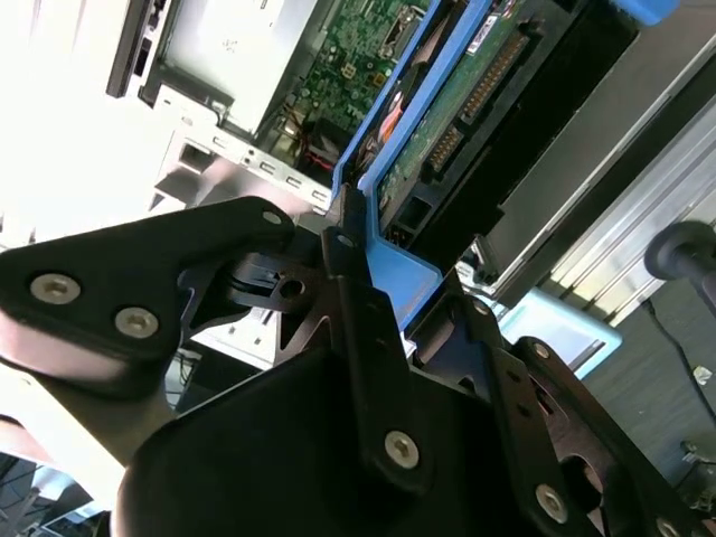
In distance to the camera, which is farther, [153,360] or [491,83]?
[491,83]

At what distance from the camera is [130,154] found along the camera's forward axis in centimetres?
50.3

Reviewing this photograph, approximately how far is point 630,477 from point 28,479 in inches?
104.73

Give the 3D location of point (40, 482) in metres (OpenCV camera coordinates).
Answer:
(-1.462, 1.009, 2.029)

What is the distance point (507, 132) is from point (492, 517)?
0.313 feet

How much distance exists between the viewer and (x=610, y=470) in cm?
9.4

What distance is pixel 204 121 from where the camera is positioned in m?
0.31

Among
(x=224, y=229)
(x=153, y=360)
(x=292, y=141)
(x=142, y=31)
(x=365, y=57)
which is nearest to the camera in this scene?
(x=153, y=360)

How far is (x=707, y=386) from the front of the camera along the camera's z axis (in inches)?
70.09

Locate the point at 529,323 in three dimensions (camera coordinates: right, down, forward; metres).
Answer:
(0.222, 0.076, 0.567)

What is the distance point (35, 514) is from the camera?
6.945ft

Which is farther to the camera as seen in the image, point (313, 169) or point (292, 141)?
point (292, 141)

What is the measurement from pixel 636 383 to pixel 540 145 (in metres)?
2.04

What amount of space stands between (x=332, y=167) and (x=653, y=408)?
2095 millimetres

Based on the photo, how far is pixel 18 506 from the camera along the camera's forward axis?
2.11 meters

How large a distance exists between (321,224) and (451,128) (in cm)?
4.6

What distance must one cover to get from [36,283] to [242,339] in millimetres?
593

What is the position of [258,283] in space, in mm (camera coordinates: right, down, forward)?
(-24, 5, 108)

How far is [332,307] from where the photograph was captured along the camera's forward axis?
9.5 cm

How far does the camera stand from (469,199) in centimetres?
13.2

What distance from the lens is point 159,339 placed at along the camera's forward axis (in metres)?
0.07

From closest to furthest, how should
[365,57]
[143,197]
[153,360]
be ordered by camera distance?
[153,360] < [365,57] < [143,197]

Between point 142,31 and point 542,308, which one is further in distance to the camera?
point 542,308
